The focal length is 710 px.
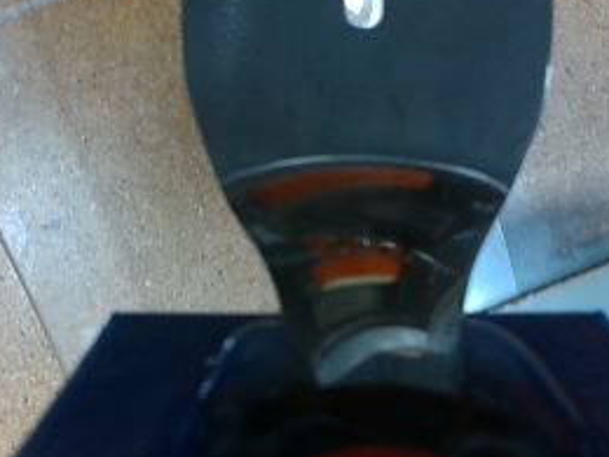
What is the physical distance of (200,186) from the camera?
261 millimetres

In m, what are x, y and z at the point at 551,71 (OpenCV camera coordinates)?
(0.090, -0.057, 0.267)

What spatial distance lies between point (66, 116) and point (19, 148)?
20mm

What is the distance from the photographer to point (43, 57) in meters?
0.250

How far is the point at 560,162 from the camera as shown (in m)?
0.272

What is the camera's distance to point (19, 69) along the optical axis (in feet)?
0.820

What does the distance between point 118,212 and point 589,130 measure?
0.177 m

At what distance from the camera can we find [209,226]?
26.4 cm

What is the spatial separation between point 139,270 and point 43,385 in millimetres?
57

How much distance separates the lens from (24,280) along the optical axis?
26.1 centimetres

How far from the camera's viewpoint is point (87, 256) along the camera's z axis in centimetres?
26.2

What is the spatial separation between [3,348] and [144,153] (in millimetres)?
89

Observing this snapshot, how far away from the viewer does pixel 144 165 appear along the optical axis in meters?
0.259

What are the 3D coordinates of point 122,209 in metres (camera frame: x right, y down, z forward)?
(-0.066, -0.007, 0.260)

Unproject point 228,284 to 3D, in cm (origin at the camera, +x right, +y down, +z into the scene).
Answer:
(-2.9, 2.1, 26.8)

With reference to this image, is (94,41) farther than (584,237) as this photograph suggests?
No

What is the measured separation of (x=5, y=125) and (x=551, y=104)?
0.197 metres

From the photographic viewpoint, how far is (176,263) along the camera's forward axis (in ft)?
0.869

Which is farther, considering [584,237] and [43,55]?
[584,237]

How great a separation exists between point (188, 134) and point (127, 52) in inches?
1.36
